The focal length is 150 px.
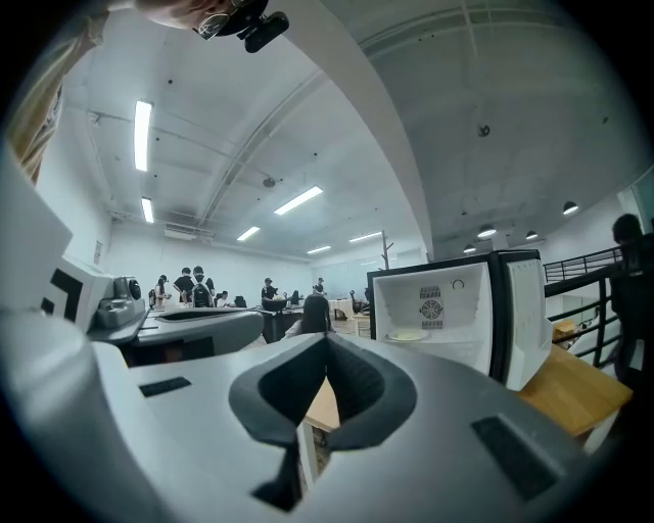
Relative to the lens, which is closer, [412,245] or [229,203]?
[229,203]

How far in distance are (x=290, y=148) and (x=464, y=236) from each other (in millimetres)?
5597

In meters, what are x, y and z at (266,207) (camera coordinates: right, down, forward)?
(-1.663, -1.401, 3.917)

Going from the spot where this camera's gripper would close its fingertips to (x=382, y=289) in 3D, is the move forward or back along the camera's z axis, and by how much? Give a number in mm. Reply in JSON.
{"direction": "forward", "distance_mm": 466}

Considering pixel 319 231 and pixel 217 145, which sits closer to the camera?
pixel 217 145

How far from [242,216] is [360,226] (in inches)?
154.45

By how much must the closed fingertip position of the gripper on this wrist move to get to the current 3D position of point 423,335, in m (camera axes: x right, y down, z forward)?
(0.357, 0.225, 0.366)

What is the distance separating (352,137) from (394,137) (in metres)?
1.719

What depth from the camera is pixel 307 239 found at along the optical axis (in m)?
5.759

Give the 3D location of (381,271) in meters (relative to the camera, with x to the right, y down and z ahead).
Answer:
(0.189, 0.042, 0.517)

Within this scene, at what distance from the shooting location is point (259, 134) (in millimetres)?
1723

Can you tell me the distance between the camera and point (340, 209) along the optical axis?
174.89 inches

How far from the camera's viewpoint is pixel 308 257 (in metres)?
5.657

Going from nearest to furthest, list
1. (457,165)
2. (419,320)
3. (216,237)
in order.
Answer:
1. (419,320)
2. (457,165)
3. (216,237)

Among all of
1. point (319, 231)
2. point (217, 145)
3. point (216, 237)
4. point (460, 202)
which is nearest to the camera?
point (217, 145)

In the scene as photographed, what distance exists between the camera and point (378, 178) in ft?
10.249

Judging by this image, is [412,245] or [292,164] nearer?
[292,164]

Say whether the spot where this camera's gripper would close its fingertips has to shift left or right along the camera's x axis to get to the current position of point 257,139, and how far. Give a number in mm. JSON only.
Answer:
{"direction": "left", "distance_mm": 1019}

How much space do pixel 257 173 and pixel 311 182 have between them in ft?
3.821

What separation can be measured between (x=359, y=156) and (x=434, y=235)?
411.1cm

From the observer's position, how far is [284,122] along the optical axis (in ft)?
5.228

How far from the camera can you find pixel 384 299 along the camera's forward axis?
57.7 centimetres

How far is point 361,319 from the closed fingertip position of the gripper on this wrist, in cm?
217.6

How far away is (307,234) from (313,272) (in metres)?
1.446

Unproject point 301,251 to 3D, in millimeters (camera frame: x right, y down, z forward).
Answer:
(-939, -275, 5650)

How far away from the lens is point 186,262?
3.689 m

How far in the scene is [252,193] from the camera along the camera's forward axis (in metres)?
3.283
